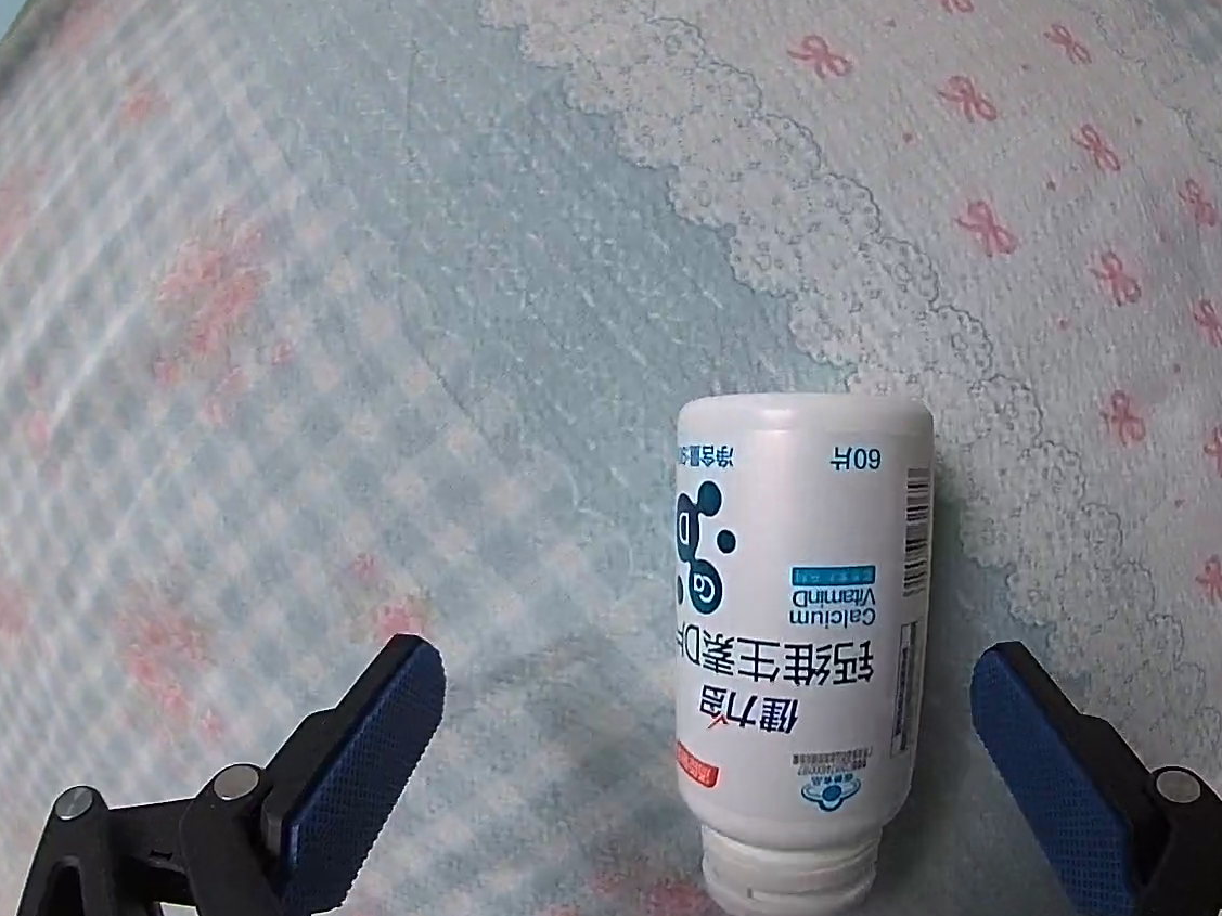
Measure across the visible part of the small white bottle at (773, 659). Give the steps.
True size: about 4.5 cm
Opposite edges: (677, 658), (923, 662)
Apparent size = sqrt((923 - 677)^2 + (662 - 658)^2) = 246 px
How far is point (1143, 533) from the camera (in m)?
0.153
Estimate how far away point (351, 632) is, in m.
0.144
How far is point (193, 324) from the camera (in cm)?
14.5
